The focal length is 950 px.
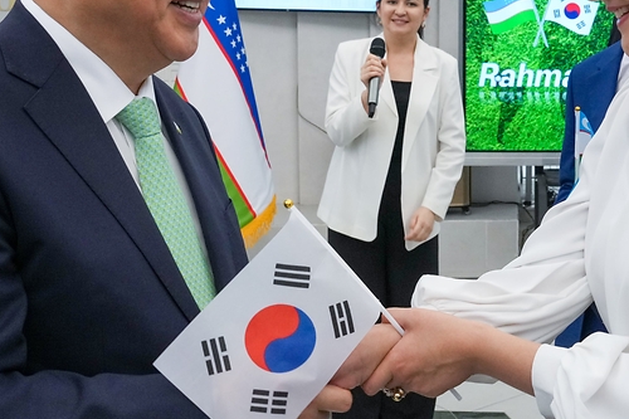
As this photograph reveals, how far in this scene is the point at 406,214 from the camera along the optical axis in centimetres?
381

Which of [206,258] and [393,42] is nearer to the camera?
[206,258]

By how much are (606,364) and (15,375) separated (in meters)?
0.76

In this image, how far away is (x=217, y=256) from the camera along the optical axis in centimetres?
143

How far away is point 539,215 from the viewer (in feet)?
21.6

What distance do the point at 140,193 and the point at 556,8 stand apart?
18.3ft

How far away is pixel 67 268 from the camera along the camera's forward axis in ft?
3.80

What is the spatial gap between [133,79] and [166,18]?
113 millimetres

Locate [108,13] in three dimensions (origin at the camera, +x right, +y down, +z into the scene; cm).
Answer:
(-27, -26, 129)

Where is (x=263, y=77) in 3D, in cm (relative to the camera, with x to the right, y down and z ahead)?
(-37, -97, 695)

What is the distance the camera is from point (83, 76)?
4.26 feet

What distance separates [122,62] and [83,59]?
61mm

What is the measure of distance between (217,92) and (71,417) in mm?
2753

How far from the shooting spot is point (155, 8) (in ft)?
4.27

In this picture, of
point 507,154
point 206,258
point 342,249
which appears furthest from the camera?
point 507,154

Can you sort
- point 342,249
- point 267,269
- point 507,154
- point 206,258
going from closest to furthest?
point 267,269 < point 206,258 < point 342,249 < point 507,154

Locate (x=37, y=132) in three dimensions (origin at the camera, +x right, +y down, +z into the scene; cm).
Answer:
(-34, -10, 120)

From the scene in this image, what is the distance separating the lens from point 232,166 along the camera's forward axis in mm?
3765

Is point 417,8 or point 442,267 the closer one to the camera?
point 417,8

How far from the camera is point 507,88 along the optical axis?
6413mm

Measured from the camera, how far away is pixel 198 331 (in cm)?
117

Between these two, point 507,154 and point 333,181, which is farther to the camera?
point 507,154

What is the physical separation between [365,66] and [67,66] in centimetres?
261
